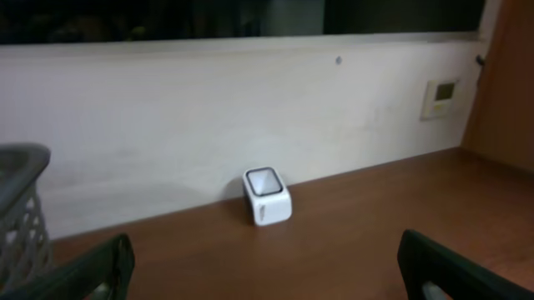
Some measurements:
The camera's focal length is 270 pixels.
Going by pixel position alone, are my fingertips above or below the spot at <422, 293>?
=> Above
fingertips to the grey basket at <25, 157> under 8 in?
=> No
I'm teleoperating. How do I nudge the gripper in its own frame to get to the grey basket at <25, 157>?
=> Left by 11.2 in, down by 2.9 in, forward by 8.2 in
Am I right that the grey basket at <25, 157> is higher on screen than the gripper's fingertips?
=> Yes
